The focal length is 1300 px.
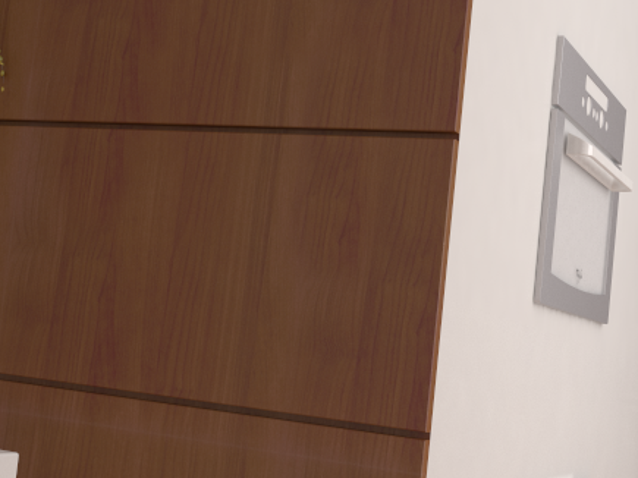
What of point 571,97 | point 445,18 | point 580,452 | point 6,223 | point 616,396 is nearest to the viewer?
point 445,18

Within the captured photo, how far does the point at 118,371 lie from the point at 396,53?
61 cm

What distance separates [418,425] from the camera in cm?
172

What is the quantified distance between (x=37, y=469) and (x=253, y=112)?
629 mm

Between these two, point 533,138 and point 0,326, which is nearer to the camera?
point 0,326

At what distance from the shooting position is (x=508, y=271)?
2047 mm

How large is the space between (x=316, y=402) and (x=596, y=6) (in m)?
1.12

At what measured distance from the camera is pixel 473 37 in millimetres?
1797

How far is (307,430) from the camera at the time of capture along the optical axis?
70.2 inches

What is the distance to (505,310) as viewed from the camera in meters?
2.05

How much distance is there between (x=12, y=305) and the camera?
1.99m

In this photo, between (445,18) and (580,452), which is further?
(580,452)

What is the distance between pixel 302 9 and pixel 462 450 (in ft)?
2.20

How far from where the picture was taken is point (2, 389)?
198 cm

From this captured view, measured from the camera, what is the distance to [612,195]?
8.96 feet

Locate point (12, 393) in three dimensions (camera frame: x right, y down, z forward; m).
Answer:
(-0.47, 0.24, 1.97)

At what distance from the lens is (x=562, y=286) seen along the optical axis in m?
2.35

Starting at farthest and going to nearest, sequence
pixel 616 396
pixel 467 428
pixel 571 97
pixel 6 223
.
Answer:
pixel 616 396, pixel 571 97, pixel 6 223, pixel 467 428

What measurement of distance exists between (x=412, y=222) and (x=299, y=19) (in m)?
0.34

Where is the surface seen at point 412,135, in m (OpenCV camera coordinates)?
(0.13, -0.14, 1.80)

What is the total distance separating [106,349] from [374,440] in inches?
17.3

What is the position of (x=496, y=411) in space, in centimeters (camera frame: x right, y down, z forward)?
(27, 27, 204)

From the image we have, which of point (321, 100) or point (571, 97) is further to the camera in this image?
point (571, 97)
